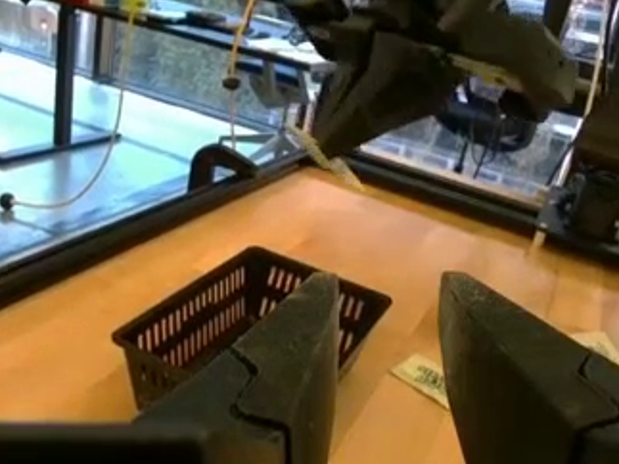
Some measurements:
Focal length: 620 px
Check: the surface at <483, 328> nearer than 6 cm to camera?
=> no
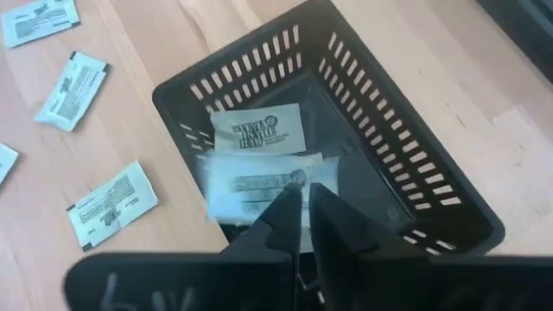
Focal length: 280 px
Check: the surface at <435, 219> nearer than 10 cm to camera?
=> no
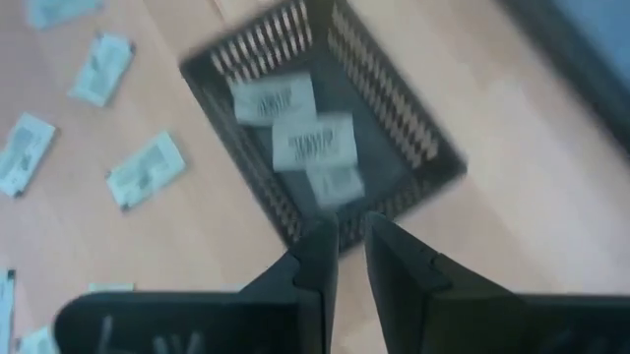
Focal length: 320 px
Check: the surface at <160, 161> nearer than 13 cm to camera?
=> no
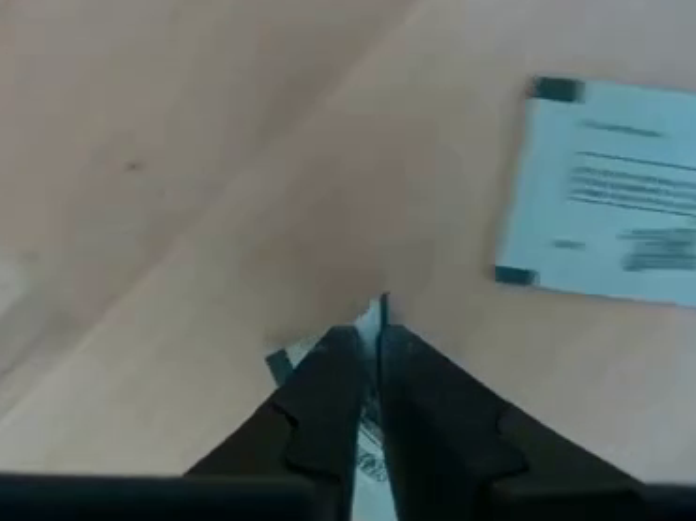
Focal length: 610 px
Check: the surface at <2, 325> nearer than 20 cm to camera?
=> yes
